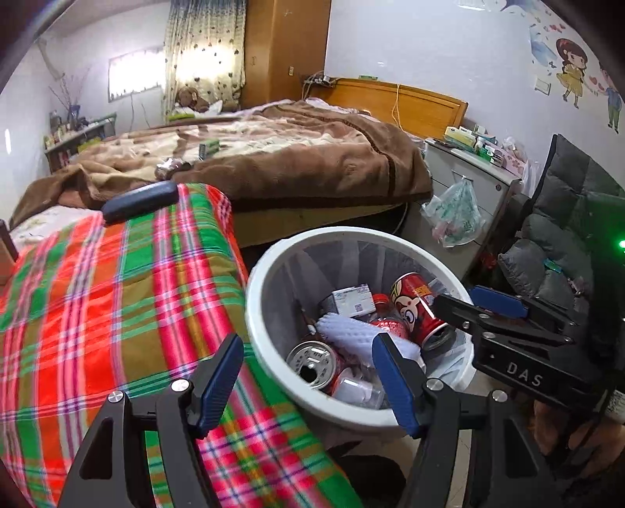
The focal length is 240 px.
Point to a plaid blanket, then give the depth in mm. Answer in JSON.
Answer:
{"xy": [118, 305], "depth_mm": 186}

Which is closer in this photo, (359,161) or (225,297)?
(225,297)

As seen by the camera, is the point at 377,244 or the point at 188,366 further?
the point at 377,244

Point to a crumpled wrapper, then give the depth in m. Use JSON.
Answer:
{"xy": [170, 169], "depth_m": 0.592}

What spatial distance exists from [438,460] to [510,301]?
0.546ft

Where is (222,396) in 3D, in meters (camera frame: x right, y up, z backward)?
(-0.034, -0.048, -0.081)

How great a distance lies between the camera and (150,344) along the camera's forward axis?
16.5cm

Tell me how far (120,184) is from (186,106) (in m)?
1.94

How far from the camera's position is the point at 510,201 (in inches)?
17.38

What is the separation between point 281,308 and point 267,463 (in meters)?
0.16

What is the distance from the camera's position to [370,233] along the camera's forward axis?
301 mm

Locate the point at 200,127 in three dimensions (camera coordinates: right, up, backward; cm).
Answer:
(-65.9, 89.3, -114.9)

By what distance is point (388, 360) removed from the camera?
0.09 m

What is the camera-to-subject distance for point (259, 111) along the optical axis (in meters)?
1.52

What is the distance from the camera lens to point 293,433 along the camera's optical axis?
0.13 metres

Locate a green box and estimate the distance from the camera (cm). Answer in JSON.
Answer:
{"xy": [211, 147], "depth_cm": 71.2}

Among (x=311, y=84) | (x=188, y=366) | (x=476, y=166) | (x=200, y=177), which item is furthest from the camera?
(x=311, y=84)

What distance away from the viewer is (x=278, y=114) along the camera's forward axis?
1422mm

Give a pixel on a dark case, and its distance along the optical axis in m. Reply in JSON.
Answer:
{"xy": [141, 202], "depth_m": 0.306}

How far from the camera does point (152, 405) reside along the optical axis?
0.06m

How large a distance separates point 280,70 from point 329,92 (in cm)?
46.0

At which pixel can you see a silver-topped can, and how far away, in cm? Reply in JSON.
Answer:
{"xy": [315, 362], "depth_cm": 20.9}

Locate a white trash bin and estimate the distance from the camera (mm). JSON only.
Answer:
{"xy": [254, 297], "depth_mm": 205}
